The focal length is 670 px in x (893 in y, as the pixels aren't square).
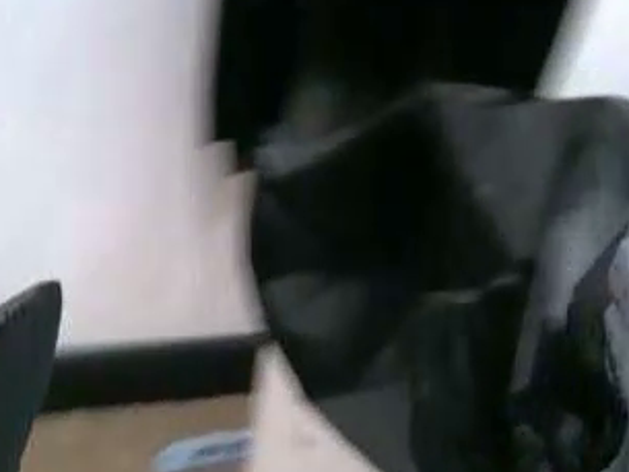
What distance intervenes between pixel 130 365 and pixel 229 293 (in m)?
0.10

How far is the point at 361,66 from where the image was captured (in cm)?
50.0

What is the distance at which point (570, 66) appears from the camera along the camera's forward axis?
68.1 centimetres

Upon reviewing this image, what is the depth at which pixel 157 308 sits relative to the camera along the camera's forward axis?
1.910 feet

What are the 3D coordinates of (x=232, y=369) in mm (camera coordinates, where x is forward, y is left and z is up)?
(653, 81, -100)

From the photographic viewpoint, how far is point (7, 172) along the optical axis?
18.44 inches

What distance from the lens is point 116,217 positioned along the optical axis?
524 mm

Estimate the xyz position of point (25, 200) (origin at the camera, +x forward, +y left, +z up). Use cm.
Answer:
(48.3, 21.2, 1.9)

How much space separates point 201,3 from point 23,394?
408mm

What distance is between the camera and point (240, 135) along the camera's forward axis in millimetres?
493

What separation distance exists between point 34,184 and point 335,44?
0.23 meters

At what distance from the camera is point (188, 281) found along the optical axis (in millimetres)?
584

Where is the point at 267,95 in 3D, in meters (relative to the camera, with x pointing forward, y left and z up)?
(0.485, 0.034, 0.074)

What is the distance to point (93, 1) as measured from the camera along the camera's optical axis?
0.45m

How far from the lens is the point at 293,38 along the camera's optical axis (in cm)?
47.6
